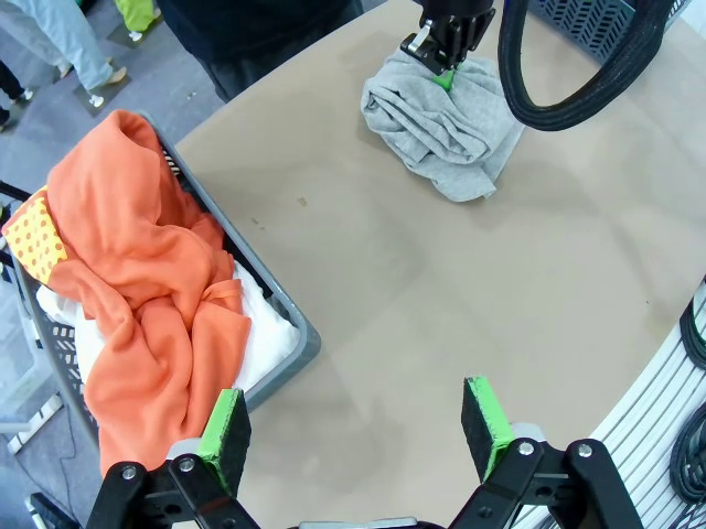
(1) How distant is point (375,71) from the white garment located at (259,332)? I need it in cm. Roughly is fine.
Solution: 37 cm
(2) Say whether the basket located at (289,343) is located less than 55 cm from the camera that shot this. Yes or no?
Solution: yes
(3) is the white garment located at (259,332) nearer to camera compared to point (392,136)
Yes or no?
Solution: yes
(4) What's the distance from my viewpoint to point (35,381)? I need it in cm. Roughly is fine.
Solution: 127 cm
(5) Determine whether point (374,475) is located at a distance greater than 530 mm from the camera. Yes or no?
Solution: no
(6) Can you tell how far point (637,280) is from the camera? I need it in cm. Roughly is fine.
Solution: 38 cm
